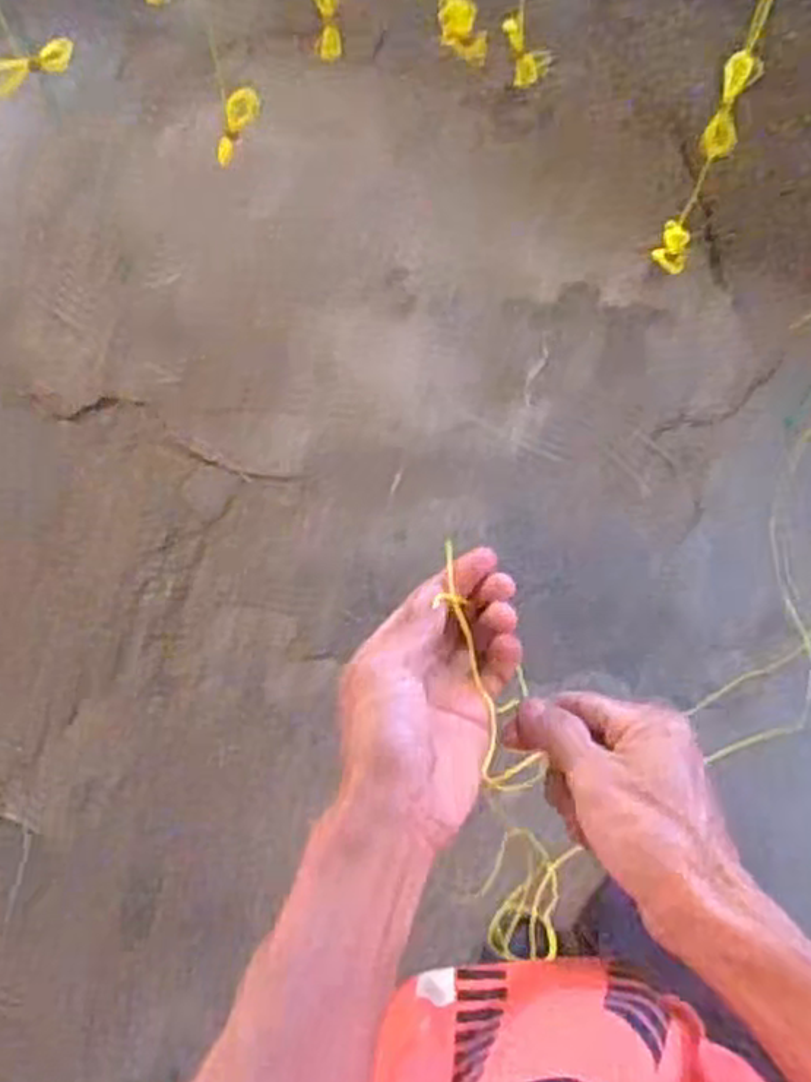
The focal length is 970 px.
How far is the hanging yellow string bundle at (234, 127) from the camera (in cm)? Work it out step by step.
Edge pixels: (253, 89), (217, 161)
True size ≈ 6.7 cm
Size in pixels = √((253 - 217)² + (161 - 89)²) = 80 px
Depth = focal length × true size / size in pixels = 970 × 6.7 / 80 = 81.2 cm
